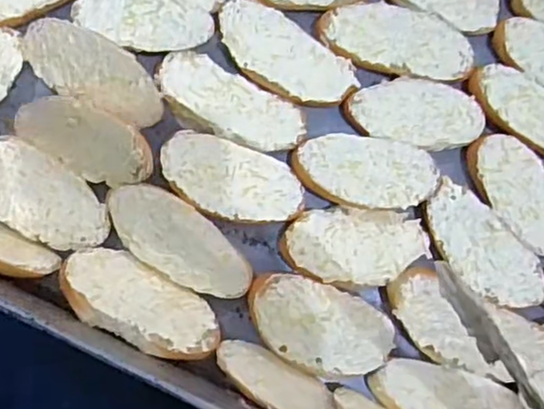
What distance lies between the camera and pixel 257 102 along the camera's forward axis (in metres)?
0.378

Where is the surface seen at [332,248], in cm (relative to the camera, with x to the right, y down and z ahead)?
(3.7, 2.6, 37.5)

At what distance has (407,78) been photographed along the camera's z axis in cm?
38.8

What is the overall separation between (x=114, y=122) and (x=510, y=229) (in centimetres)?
25.2

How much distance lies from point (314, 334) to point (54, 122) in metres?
0.197

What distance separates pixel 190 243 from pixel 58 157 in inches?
3.72

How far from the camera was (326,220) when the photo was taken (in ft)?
1.240

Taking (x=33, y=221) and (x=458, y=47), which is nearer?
(x=33, y=221)

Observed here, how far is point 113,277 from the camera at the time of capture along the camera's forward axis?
354 mm

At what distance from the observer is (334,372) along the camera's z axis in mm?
370

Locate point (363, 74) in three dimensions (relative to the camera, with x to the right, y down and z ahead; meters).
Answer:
(0.059, -0.084, 0.386)

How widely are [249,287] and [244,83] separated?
4.94 inches

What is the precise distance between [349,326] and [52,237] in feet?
0.600

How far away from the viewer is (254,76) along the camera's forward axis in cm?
37.8

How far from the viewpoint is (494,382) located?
0.382 metres

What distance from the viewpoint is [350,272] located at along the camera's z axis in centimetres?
37.3

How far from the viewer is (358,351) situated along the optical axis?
14.65 inches

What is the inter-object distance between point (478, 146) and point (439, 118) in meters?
0.030

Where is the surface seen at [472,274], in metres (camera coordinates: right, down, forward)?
(0.124, 0.042, 0.385)
